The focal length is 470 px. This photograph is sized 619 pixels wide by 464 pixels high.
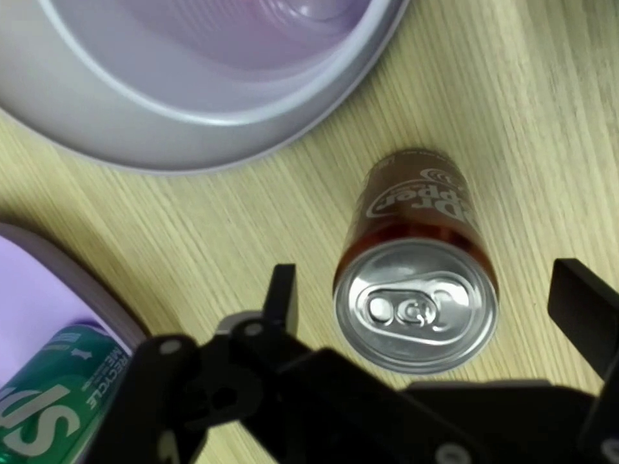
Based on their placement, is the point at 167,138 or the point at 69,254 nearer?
the point at 167,138

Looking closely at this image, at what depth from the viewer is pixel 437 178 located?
190 millimetres

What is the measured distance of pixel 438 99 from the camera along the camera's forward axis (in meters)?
0.225

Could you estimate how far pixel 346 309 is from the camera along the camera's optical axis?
156 millimetres

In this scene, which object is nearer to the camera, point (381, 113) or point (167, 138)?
point (381, 113)

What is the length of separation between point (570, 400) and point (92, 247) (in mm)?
283

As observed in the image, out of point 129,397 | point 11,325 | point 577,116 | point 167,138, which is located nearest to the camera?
point 129,397

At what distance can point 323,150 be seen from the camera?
0.247 meters

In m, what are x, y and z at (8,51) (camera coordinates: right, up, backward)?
(-0.154, 0.093, -0.251)

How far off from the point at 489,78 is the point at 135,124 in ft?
0.596

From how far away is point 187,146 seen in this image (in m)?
0.259

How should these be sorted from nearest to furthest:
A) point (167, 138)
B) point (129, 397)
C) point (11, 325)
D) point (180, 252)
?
1. point (129, 397)
2. point (167, 138)
3. point (180, 252)
4. point (11, 325)

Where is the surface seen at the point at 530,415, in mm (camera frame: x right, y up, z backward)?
(42, -35, -87)

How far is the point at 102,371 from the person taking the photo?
11.38 inches

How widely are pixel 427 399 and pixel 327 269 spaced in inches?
7.26

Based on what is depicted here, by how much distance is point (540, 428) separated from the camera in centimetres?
8.4

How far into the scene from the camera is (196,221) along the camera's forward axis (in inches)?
11.02

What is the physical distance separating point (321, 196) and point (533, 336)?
147 millimetres

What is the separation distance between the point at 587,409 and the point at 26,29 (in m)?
0.286

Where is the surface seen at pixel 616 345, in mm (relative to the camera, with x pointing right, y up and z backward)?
(82, -30, -122)

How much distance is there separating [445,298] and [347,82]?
0.122 meters

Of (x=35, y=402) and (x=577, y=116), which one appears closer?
(x=577, y=116)

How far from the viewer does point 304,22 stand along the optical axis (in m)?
0.219
